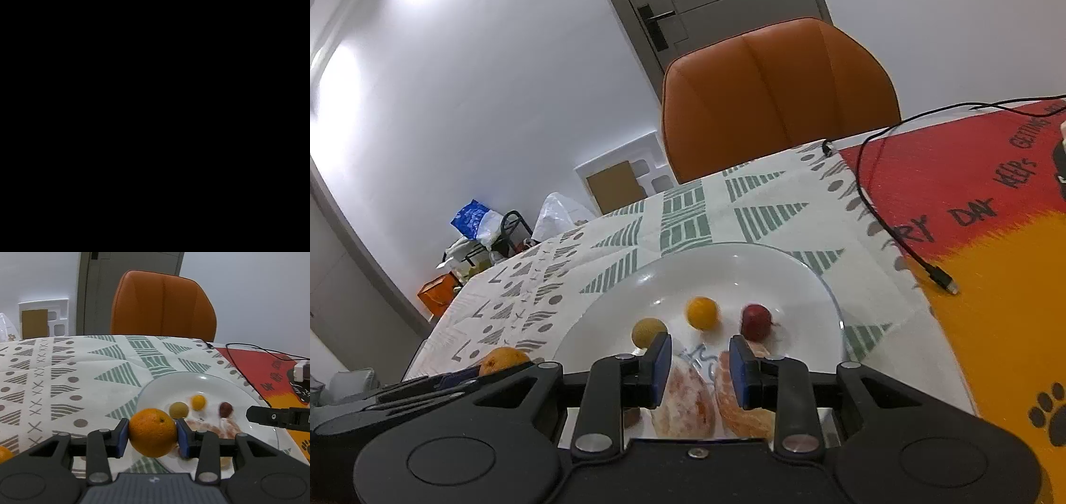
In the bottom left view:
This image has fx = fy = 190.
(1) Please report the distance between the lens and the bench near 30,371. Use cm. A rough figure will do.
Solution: around 28 centimetres
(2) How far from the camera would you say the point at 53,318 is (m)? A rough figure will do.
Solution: around 1.36 metres
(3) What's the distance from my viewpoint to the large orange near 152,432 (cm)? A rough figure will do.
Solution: around 13 centimetres
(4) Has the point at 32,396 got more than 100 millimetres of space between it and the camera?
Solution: yes
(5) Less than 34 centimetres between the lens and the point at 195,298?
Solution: no
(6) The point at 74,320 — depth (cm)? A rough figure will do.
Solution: around 146 centimetres
